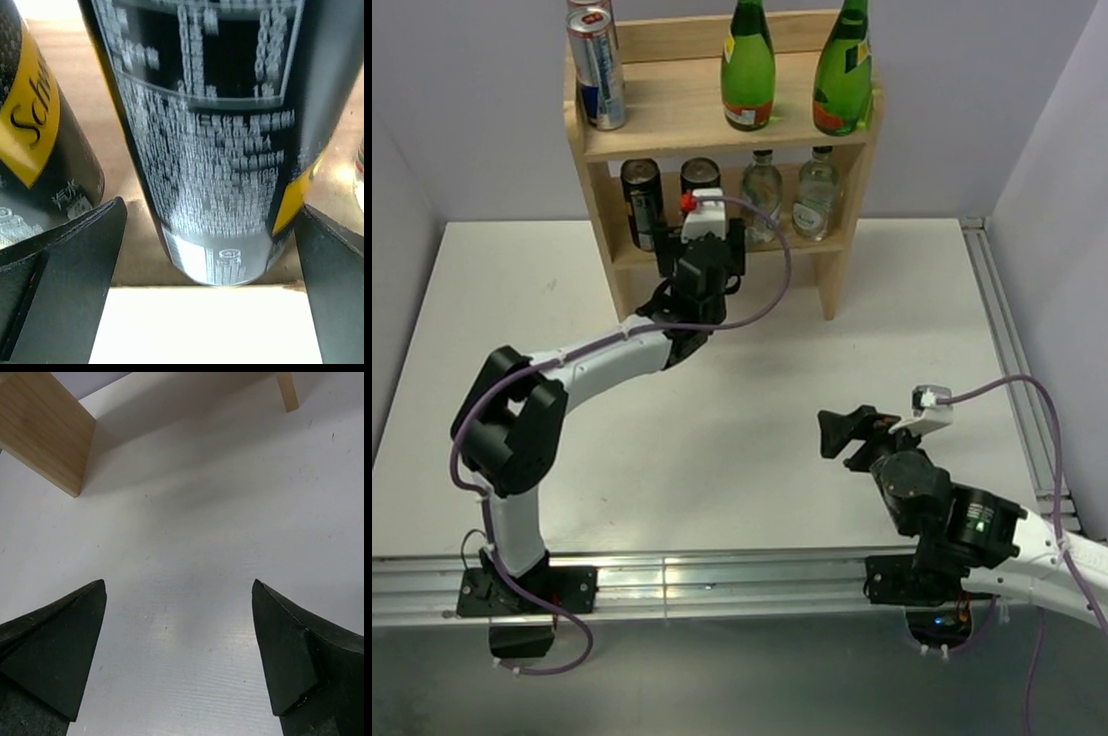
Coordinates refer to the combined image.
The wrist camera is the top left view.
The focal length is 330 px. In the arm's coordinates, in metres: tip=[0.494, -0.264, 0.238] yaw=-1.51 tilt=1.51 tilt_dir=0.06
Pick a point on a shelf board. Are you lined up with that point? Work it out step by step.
Shelf board: pixel (135, 257)
Going straight down, the gripper lands at: (208, 213)
Gap right in the image ≈ -0.031 m
Gap up in the image ≈ -0.021 m
Image right, in the arm's axes = (cos(yaw), sin(yaw)) = (cos(-1.51), sin(-1.51)) = (0.061, -0.998)
Image up, in the arm's axes = (-sin(yaw), cos(yaw)) = (0.998, 0.061)
Move = gap right × image right + gap up × image up = -0.031 × (0.061, -0.998) + (-0.021) × (0.998, 0.061) = (-0.023, 0.030) m
New position = tip + move = (0.494, -0.264) + (-0.023, 0.030) = (0.471, -0.234) m
Length of the move = √((-0.023)² + 0.030²) = 0.038 m
Lined up (within 0.02 m)? 0.038 ≥ 0.02, so no
